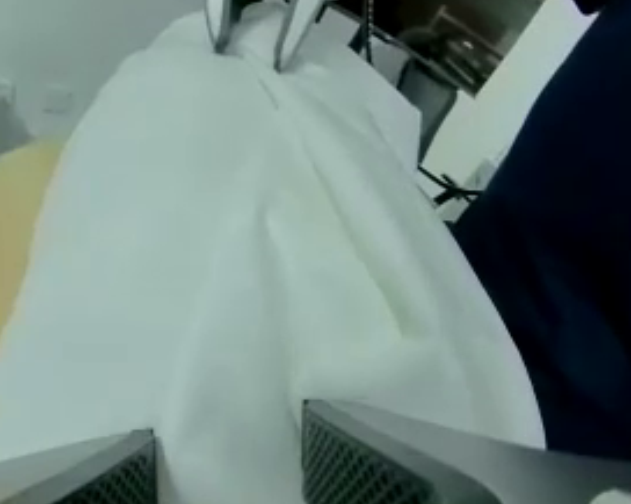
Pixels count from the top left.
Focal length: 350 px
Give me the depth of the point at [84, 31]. It's 0.774 meters away.
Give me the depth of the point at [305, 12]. It's 0.269 meters away.
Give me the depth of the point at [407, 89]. It's 1.444 meters away.
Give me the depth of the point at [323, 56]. It's 0.336 meters away.
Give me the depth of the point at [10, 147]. It's 0.873 meters away.
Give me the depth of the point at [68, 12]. It's 0.707 meters away.
